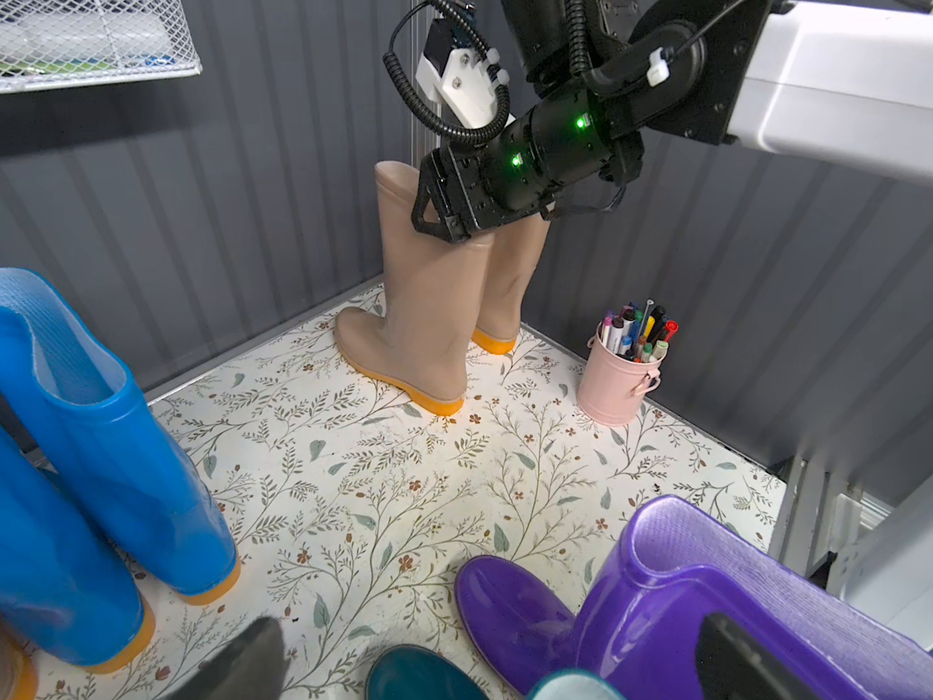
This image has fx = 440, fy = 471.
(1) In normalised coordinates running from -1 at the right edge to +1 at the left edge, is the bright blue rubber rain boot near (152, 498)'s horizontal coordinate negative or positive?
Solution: positive
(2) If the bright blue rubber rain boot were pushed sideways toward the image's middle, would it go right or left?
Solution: right
